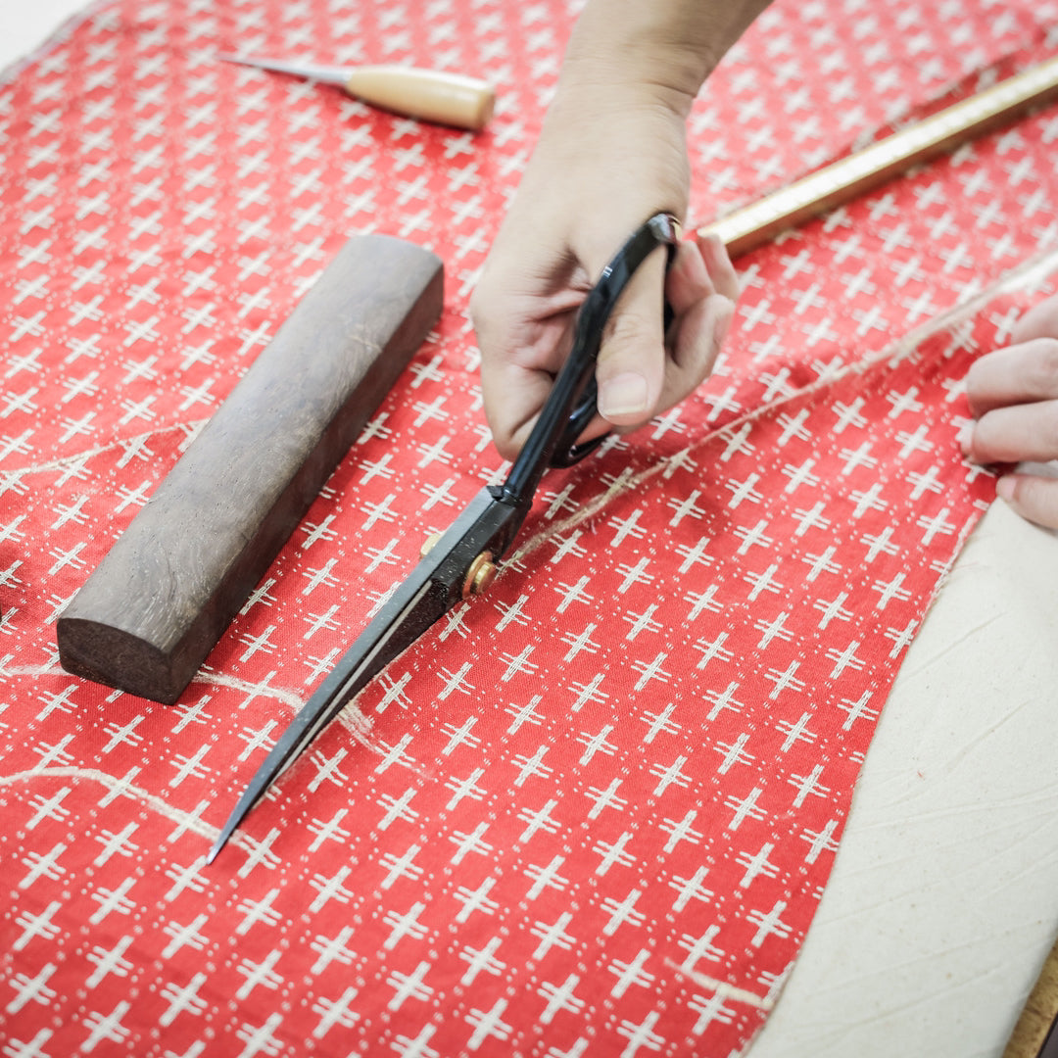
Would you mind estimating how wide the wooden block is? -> 4.0 cm
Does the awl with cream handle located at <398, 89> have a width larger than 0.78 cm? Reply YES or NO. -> YES
